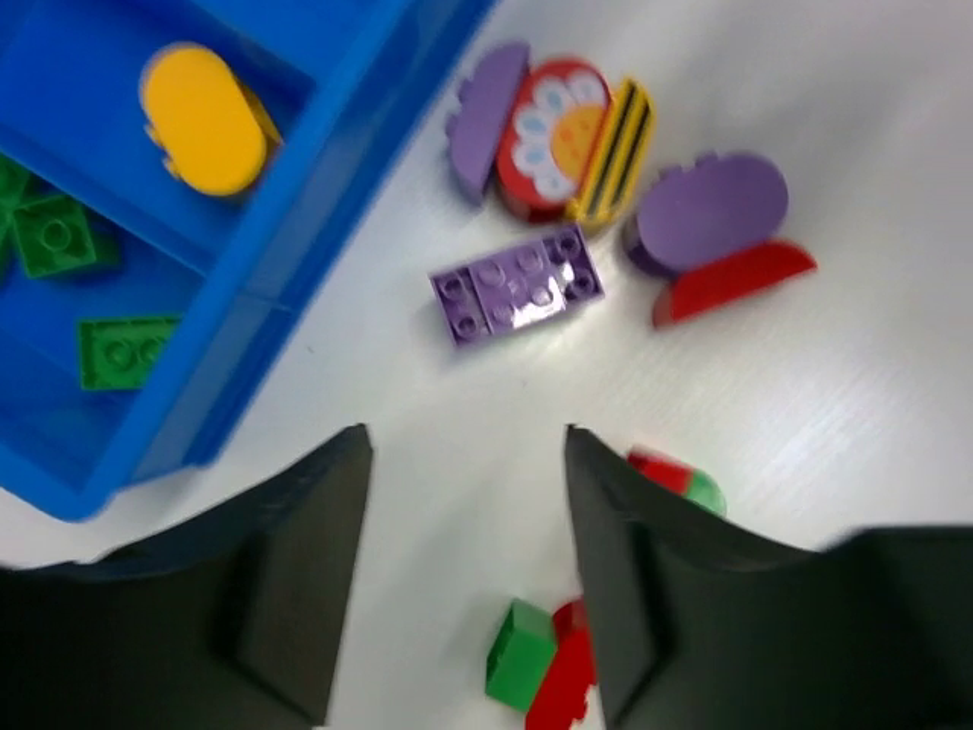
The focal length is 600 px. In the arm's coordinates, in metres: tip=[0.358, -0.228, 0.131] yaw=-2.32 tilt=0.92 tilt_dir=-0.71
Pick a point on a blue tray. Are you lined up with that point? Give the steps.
Blue tray: at (345, 72)
Where the gripper would land if it went straight down: (489, 420)
Offset right in the image: about -0.041 m
Offset up in the image: about 0.115 m
Image right, in the arm's axes = (cos(yaw), sin(yaw)) = (cos(-2.32), sin(-2.32)) = (-0.681, -0.732)
Image up, in the arm's axes = (-sin(yaw), cos(yaw)) = (0.732, -0.681)
Move = offset right * image right + offset up * image up = -0.041 * (-0.681, -0.732) + 0.115 * (0.732, -0.681) = (0.112, -0.048) m
New position = tip + move = (0.358, -0.228) + (0.112, -0.048) = (0.470, -0.276) m
Distance to move = sqrt(0.112^2 + (-0.048)^2) = 0.122 m
Lined up (within 0.02 m)? 0.122 >= 0.02, so no
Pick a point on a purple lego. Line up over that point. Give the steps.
Purple lego: at (519, 288)
Where the gripper would land if it went straight down: (489, 420)
Offset right in the image: about 0.015 m
Offset up in the image: about 0.053 m
Image right, in the arm's axes = (cos(yaw), sin(yaw)) = (cos(-2.32), sin(-2.32)) = (-0.681, -0.732)
Image up, in the arm's axes = (-sin(yaw), cos(yaw)) = (0.732, -0.681)
Move = offset right * image right + offset up * image up = 0.015 * (-0.681, -0.732) + 0.053 * (0.732, -0.681) = (0.029, -0.047) m
New position = tip + move = (0.358, -0.228) + (0.029, -0.047) = (0.387, -0.275) m
Distance to move = sqrt(0.029^2 + (-0.047)^2) = 0.055 m
Lined up to begin with (within 0.02 m)? 0.055 >= 0.02, so no
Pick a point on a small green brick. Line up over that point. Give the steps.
Small green brick: at (522, 654)
Where the gripper would land if it went straight down: (489, 420)
Offset right in the image: about 0.014 m
Offset up in the image: about -0.095 m
Image right, in the arm's axes = (cos(yaw), sin(yaw)) = (cos(-2.32), sin(-2.32)) = (-0.681, -0.732)
Image up, in the arm's axes = (-sin(yaw), cos(yaw)) = (0.732, -0.681)
Move = offset right * image right + offset up * image up = 0.014 * (-0.681, -0.732) + (-0.095) * (0.732, -0.681) = (-0.079, 0.054) m
New position = tip + move = (0.358, -0.228) + (-0.079, 0.054) = (0.279, -0.174) m
Distance to move = sqrt((-0.079)^2 + 0.054^2) = 0.096 m
Lined up to begin with (within 0.02 m)? 0.096 >= 0.02, so no
